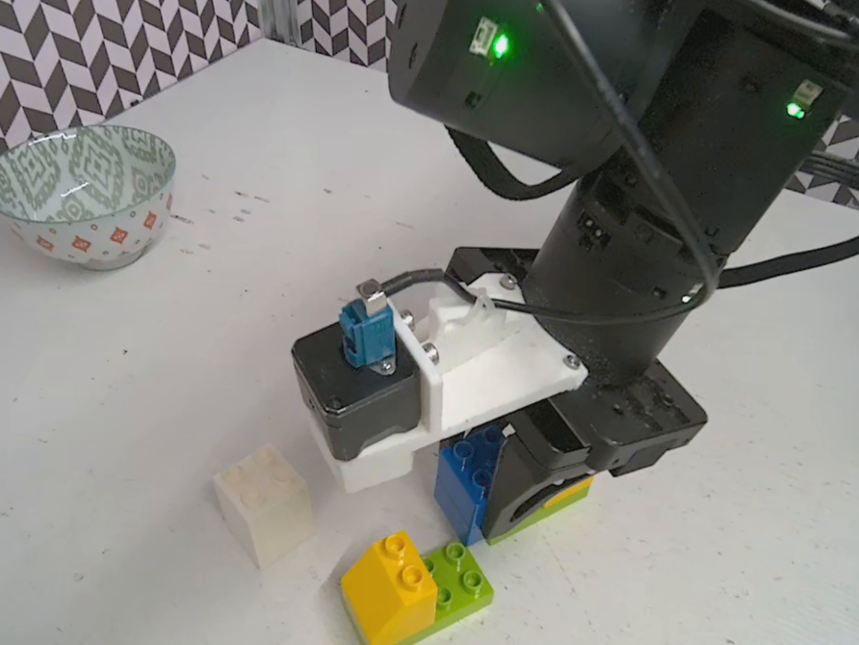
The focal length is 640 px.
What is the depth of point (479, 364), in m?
0.21
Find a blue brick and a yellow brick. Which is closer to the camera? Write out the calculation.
Blue brick: pixel (463, 480), depth ~ 29.4 cm
Yellow brick: pixel (386, 584), depth ~ 26.4 cm
Depths: 26.4 < 29.4
Closer: yellow brick
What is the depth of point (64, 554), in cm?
30.3
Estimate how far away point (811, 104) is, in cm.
17.3
